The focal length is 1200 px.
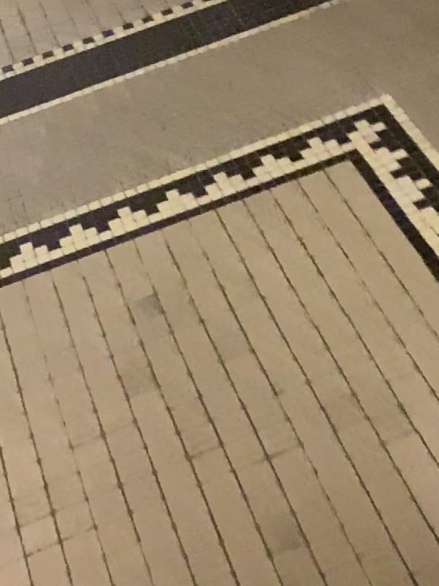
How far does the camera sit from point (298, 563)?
135cm

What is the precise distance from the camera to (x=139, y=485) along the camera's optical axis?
147 centimetres

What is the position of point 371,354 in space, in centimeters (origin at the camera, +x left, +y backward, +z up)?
(-19, -155, -8)

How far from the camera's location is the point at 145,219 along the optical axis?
5.97 feet

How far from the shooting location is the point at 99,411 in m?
1.57

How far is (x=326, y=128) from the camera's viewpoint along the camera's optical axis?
1.89m

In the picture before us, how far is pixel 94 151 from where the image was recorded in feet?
6.48

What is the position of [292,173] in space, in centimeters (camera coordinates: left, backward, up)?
(-11, -183, 18)

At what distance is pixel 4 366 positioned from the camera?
1658 millimetres

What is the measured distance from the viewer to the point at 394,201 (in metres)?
1.73

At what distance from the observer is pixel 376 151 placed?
1.82 metres
